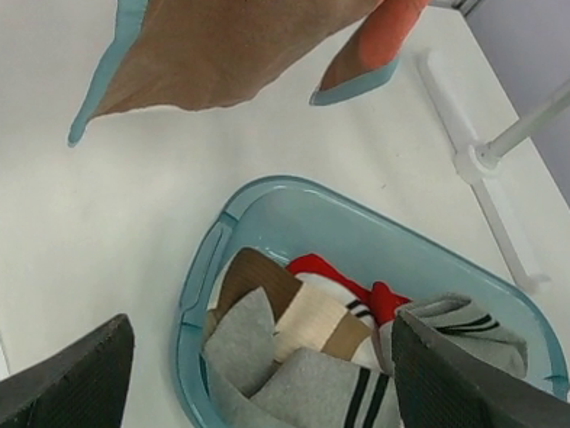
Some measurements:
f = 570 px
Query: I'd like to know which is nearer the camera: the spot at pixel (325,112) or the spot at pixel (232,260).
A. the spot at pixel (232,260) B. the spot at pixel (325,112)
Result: A
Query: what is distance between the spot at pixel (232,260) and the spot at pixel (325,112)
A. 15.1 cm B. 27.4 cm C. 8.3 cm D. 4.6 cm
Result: B
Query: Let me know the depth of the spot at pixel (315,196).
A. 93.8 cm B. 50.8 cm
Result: B
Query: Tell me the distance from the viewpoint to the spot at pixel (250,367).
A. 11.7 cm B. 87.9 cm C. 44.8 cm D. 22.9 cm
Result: C
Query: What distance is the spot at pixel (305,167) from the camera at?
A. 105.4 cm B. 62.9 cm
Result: B
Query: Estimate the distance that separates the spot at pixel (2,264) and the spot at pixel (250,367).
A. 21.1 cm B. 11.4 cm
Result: A
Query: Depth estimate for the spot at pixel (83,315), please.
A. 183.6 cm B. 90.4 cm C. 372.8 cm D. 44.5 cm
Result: D
